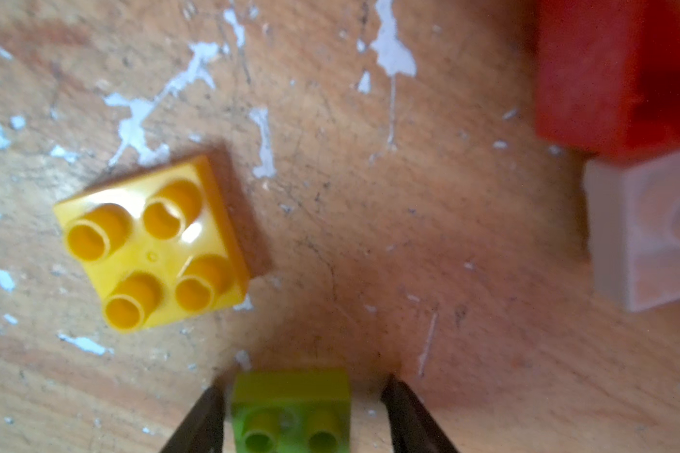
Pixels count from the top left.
How do I reposition the tool tip sideways and up or down so it's aimed at the lime brick near (292, 435) in meters?

left 0.004, then down 0.001

What is the distance between the camera and the lime brick near (292, 435) in meters? Leave out the unit.

0.088

